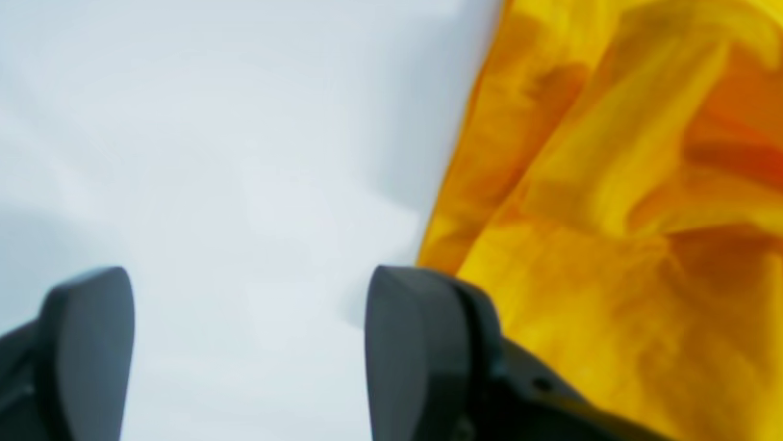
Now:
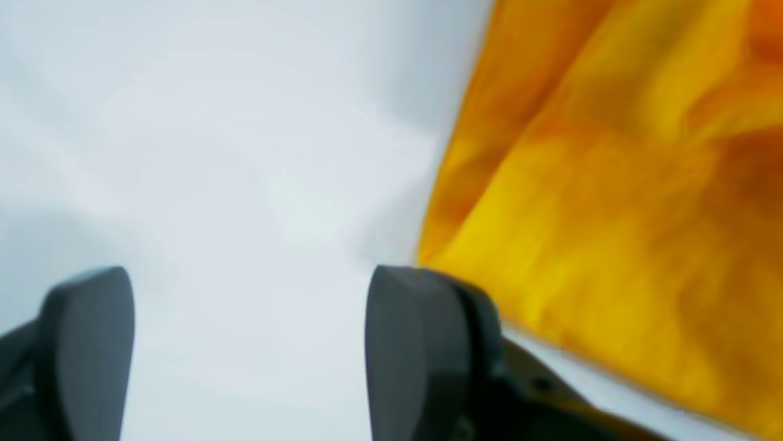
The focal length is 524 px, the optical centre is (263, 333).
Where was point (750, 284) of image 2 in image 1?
[704, 350]
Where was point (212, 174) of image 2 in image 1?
[214, 242]
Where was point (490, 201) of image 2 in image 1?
[468, 272]
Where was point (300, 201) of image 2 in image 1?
[295, 268]
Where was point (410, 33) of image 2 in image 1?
[394, 121]
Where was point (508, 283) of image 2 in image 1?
hidden
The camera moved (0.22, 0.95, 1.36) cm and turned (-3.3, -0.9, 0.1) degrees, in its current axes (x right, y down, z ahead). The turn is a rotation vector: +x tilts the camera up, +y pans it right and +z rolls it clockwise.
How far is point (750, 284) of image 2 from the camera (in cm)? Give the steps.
Match in image 1: (704, 350)
Lens distortion: too large to triangulate
Depth: about 14.7 cm
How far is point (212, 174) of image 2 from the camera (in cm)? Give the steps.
Match in image 1: (214, 242)
Lens distortion: small
With the camera's turn undone = (214, 242) rotated by (3.3, 0.9, -0.1) degrees = (222, 211)
Shift in y = 211 - 174 = 37 px
Pixels from centre = 211 - 333 = -122 px
Depth = (focal length * move down - pixels from centre * move ahead) / shift = (524 * 0.95 - (-122) * 1.36) / 37 = (497.8 - (-165.92)) / 37 = 663.72 / 37 = 17.9 cm
